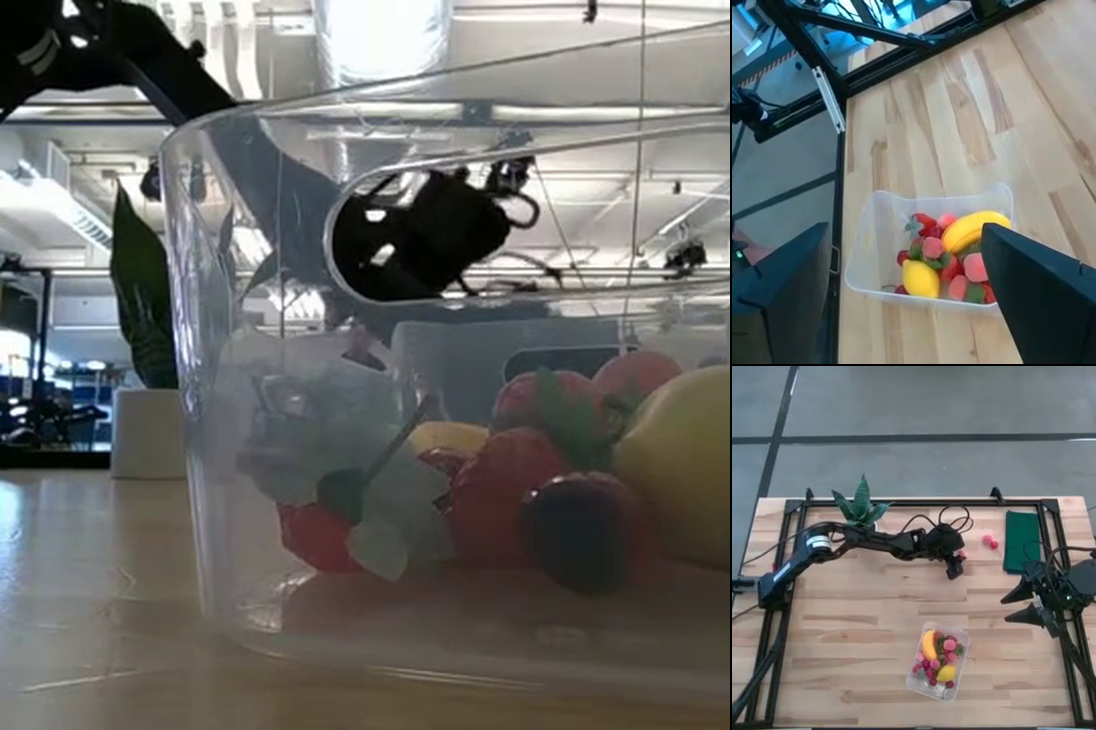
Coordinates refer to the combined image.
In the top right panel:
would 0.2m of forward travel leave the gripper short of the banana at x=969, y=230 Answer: yes
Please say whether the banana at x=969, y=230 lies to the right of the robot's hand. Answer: yes
